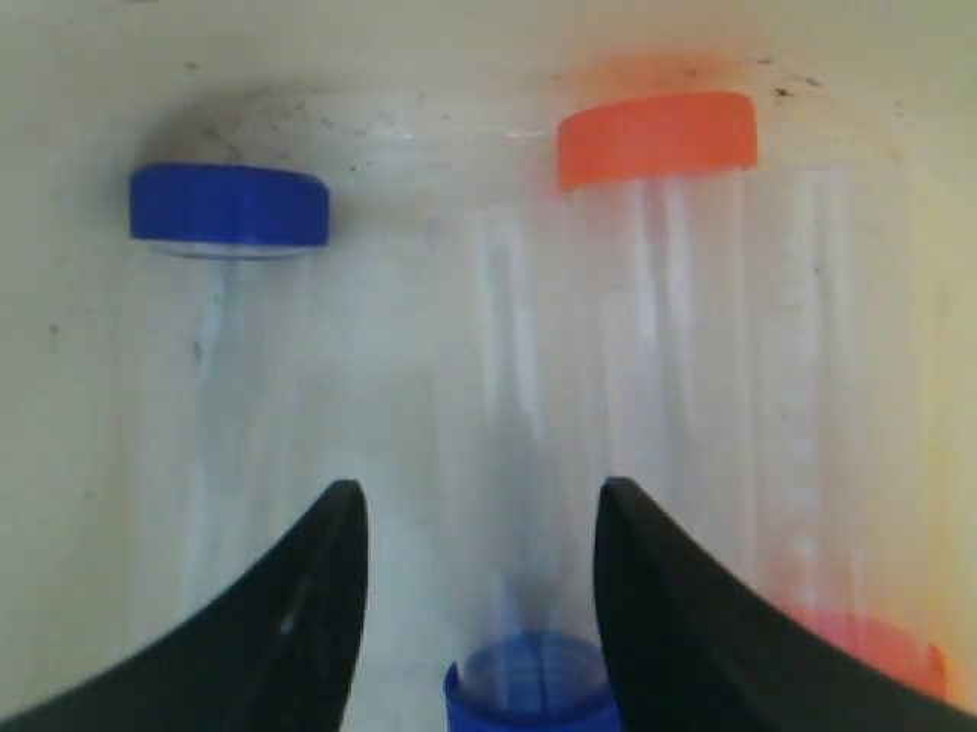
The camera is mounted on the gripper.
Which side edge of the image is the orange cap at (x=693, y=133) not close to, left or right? left
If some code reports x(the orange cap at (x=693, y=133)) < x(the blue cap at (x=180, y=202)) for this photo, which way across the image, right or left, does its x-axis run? left
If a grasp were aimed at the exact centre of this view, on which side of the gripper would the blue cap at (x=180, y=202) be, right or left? left
